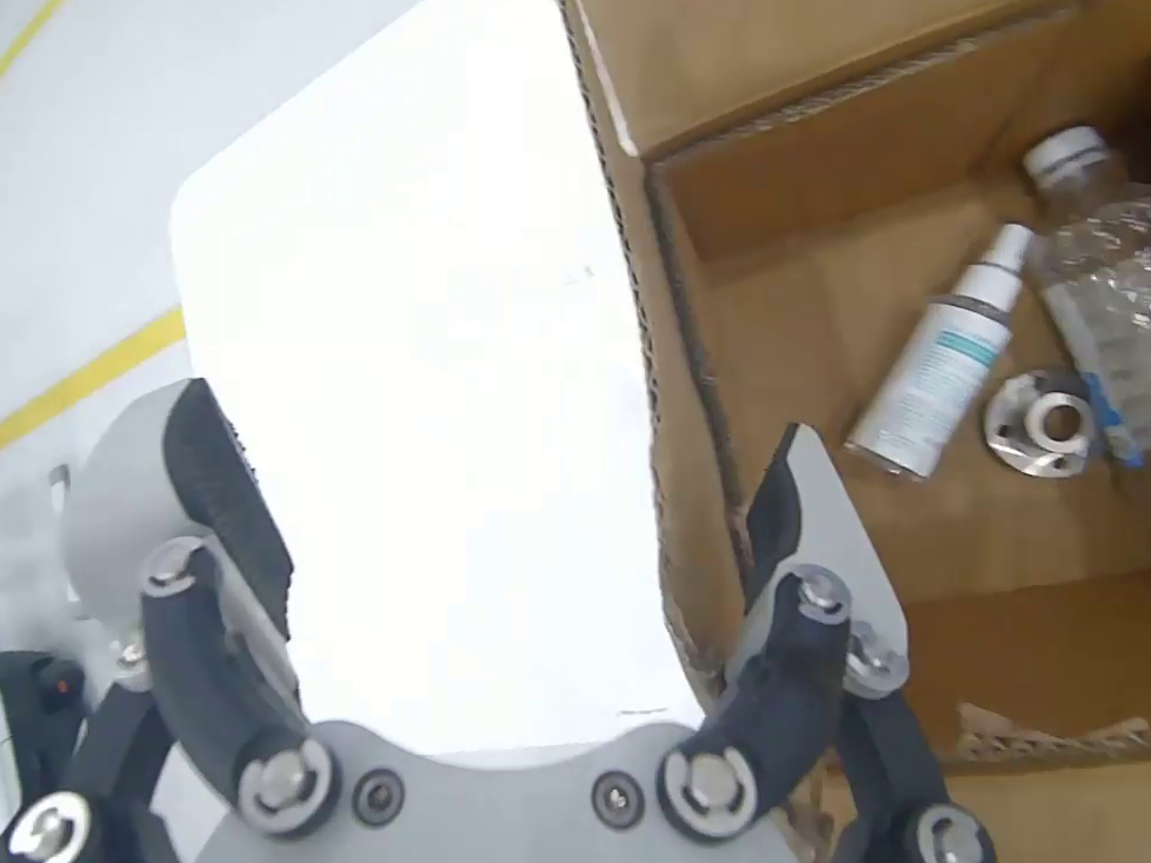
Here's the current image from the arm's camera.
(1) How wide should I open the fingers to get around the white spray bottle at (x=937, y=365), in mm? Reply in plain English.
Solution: The width of the white spray bottle at (x=937, y=365) is 40 mm.
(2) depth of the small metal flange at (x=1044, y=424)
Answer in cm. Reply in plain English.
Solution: Seen from the camera, the small metal flange at (x=1044, y=424) lies at a depth of 27.7 cm.
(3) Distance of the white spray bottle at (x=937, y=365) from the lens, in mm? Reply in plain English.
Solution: Looking through the camera, the white spray bottle at (x=937, y=365) is about 274 mm away.
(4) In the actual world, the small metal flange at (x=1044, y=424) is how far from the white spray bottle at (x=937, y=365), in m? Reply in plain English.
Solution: A straight line from the small metal flange at (x=1044, y=424) to the white spray bottle at (x=937, y=365) would be 0.070 m long.
